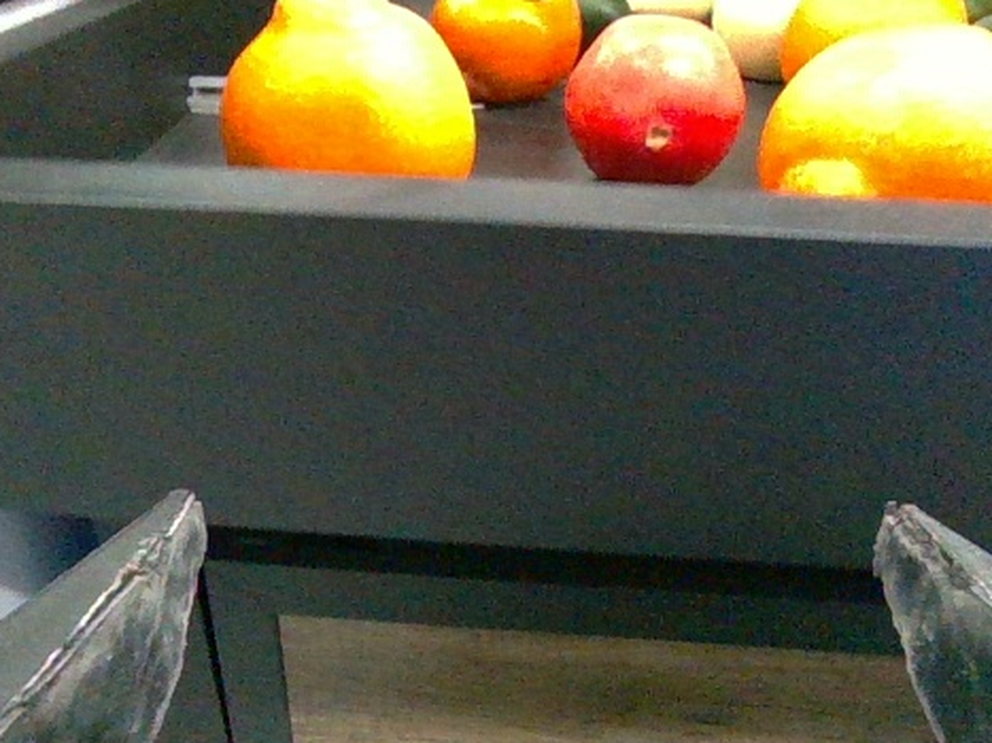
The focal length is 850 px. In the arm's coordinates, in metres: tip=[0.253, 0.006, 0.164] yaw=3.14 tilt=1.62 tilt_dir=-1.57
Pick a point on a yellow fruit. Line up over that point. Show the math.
Yellow fruit: at (935, 111)
Where the gripper would land: (533, 569)
Error right in the image ≈ 0.128 m
Error up in the image ≈ 0.166 m
Image right, in the arm's axes = (cos(yaw), sin(yaw)) = (cos(3.14), sin(3.14)) = (-1.000, 0.002)
Image up, in the arm's axes = (-sin(yaw), cos(yaw)) = (-0.002, -1.000)
Move = error right · image right + error up · image up = 0.128 · (-1.000, 0.002) + 0.166 · (-0.002, -1.000) = (-0.128, -0.166) m
Goal = tip + move = (0.253, 0.006) + (-0.128, -0.166) = (0.125, -0.160) m
Length of the move = √((-0.128)² + (-0.166)²) = 0.210 m
Lined up to begin with (within 0.02 m)? 0.210 ≥ 0.02, so no
